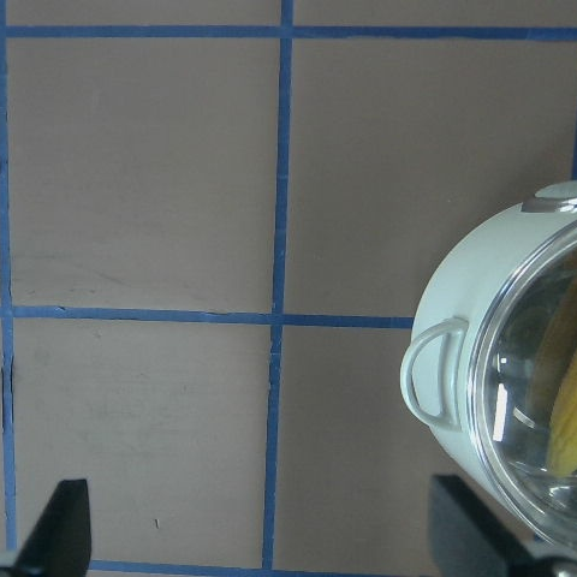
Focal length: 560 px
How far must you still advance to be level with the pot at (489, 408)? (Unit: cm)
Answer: 18.0
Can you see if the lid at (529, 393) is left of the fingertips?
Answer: no
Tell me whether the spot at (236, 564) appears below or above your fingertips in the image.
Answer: below
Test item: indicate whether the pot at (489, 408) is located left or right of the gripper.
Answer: right
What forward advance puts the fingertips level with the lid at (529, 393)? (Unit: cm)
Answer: 26.9
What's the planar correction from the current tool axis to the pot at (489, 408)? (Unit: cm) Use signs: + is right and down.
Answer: 16.0, 3.5
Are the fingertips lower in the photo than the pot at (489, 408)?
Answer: yes
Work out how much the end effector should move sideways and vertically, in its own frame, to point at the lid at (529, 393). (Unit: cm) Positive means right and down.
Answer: 23.6, 5.2
